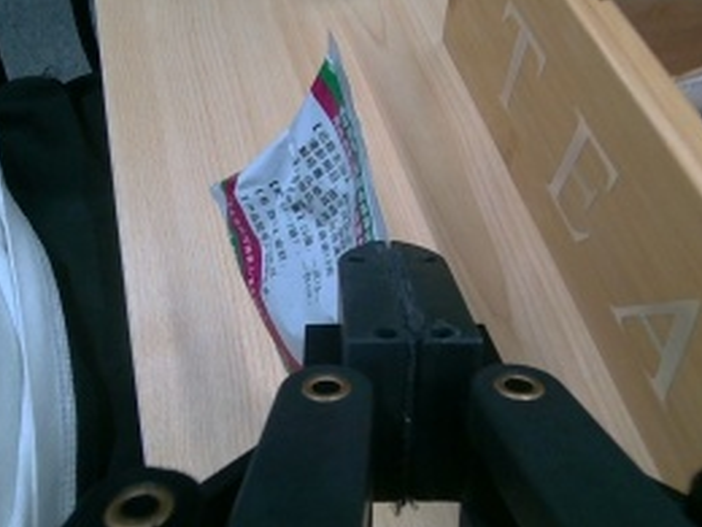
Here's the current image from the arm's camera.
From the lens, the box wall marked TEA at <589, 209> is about 179 mm away.
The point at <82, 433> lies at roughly 206 mm from the camera.
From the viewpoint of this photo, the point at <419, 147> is 235 mm away.
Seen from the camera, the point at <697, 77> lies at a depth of 178 mm.
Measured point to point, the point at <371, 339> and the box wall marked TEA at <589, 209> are 124 mm apart.
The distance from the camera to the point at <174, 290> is 203 mm.
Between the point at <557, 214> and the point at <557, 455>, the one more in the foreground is the point at <557, 455>.
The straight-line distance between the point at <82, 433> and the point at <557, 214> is 182 mm.
